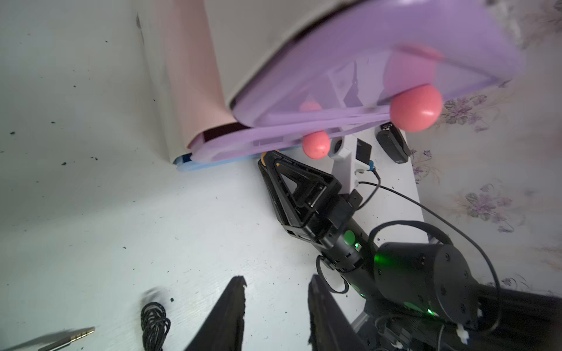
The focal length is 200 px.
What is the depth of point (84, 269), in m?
0.163
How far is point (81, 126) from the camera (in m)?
0.173
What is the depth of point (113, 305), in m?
0.171
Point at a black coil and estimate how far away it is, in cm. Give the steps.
Location: (155, 323)
Edges: (141, 326), (170, 326)
Span in the image = 170 - 141 = 29 px
Real span ≈ 2.4 cm
Depth = focal length * real span / span in the image = 200 * 2.4 / 29 = 16.6 cm
